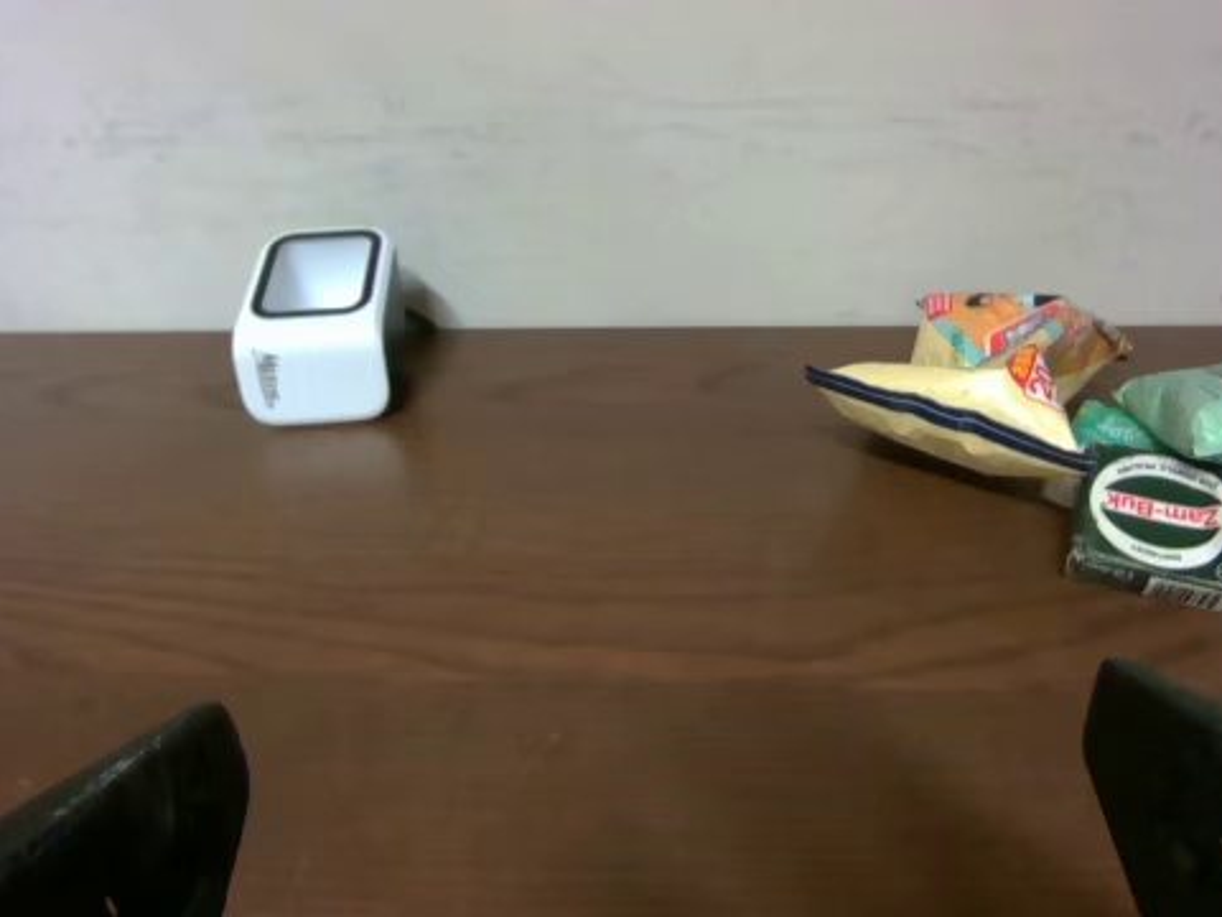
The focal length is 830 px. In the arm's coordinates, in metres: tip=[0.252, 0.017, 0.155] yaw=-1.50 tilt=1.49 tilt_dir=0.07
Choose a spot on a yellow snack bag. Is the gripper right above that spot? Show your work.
Yellow snack bag: at (973, 383)
Spot straight below the gripper: below the image
Gap right in the image ≈ 0.150 m
Gap up in the image ≈ 0.284 m
Image right, in the arm's axes = (cos(yaw), sin(yaw)) = (cos(-1.50), sin(-1.50)) = (0.071, -0.997)
Image up, in the arm's axes = (-sin(yaw), cos(yaw)) = (0.997, 0.071)
Move = gap right * image right + gap up * image up = 0.150 * (0.071, -0.997) + 0.284 * (0.997, 0.071) = (0.294, -0.129) m
Target = tip + move = (0.252, 0.017) + (0.294, -0.129) = (0.546, -0.112) m
Length of the move = sqrt(0.294^2 + (-0.129)^2) = 0.321 m
Lined up (within 0.02 m)? 0.321 >= 0.02, so no
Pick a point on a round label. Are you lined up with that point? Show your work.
Round label: at (1159, 531)
Spot straight below the gripper: below the image
Gap right in the image ≈ 0.213 m
Gap up in the image ≈ 0.218 m
Image right, in the arm's axes = (cos(yaw), sin(yaw)) = (cos(-1.50), sin(-1.50)) = (0.071, -0.997)
Image up, in the arm's axes = (-sin(yaw), cos(yaw)) = (0.997, 0.071)
Move = gap right * image right + gap up * image up = 0.213 * (0.071, -0.997) + 0.218 * (0.997, 0.071) = (0.232, -0.197) m
Target = tip + move = (0.252, 0.017) + (0.232, -0.197) = (0.484, -0.180) m
Length of the move = sqrt(0.232^2 + (-0.197)^2) = 0.304 m
Lined up (within 0.02 m)? 0.304 >= 0.02, so no
